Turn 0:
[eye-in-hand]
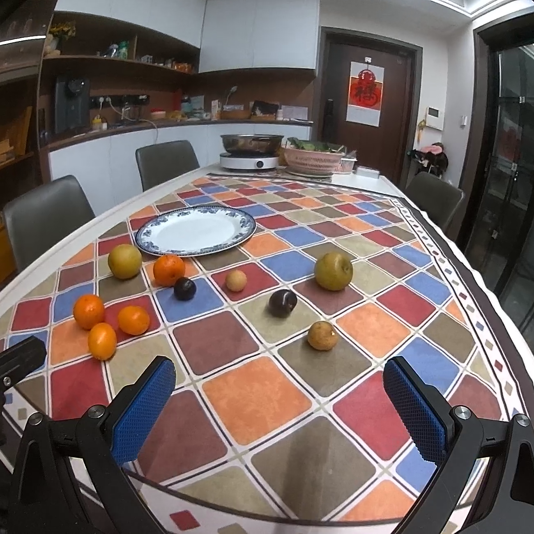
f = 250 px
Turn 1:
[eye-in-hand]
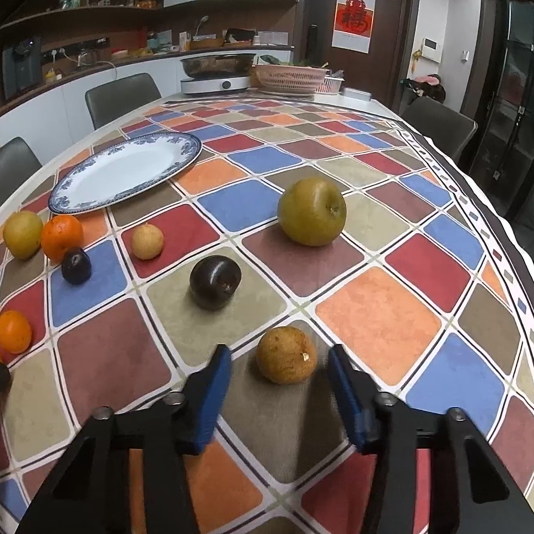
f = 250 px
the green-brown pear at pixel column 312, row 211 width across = 4.8 cm
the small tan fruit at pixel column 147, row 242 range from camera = 15.2 cm
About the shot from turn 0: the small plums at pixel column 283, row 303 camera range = 26.0 cm
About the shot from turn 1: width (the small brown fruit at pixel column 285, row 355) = 2.9 cm
